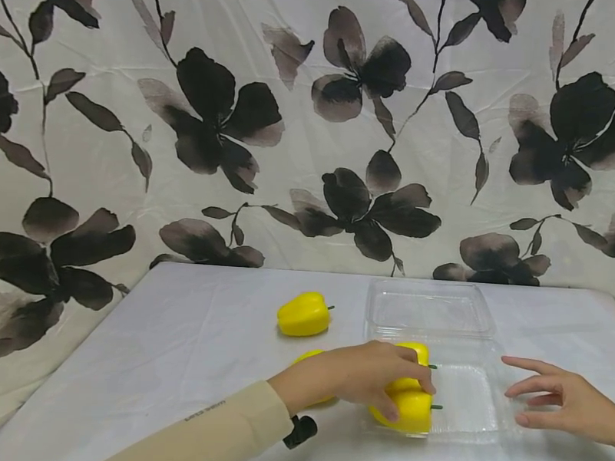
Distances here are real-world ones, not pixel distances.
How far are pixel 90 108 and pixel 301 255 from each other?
17.60 inches

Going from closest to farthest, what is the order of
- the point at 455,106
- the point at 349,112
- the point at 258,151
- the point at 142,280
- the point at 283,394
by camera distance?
the point at 283,394, the point at 455,106, the point at 349,112, the point at 258,151, the point at 142,280

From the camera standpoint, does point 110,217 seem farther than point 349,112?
Yes

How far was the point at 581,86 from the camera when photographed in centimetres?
47.4

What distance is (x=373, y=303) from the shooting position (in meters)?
0.72

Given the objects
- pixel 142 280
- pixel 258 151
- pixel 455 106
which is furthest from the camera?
pixel 142 280

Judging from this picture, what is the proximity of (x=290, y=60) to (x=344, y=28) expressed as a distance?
0.327ft

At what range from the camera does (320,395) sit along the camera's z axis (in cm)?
40.3

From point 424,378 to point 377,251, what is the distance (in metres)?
0.35

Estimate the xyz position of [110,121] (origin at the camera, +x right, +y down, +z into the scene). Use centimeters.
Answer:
(-31.0, -19.7, 68.1)

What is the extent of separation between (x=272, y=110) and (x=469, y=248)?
47.6 centimetres

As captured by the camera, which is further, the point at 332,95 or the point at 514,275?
the point at 514,275

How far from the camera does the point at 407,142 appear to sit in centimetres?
60.2

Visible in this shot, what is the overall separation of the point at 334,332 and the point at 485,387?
0.901 feet

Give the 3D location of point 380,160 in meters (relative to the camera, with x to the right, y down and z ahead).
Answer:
(0.128, -0.139, 0.651)

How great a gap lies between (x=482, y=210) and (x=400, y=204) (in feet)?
0.51

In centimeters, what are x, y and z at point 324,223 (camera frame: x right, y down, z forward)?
(3.5, -1.5, 75.9)

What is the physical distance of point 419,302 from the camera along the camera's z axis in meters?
0.73

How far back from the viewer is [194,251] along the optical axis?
2.912 feet

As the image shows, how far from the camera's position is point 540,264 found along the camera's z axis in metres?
0.72

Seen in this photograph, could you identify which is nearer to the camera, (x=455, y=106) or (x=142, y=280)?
(x=455, y=106)

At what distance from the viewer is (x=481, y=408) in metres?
0.53

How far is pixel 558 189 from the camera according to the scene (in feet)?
1.96
